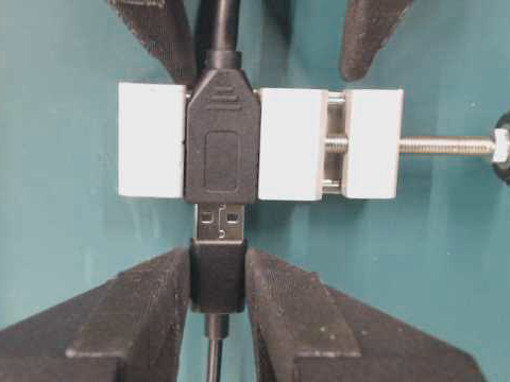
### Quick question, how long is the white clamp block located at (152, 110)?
2.8 cm

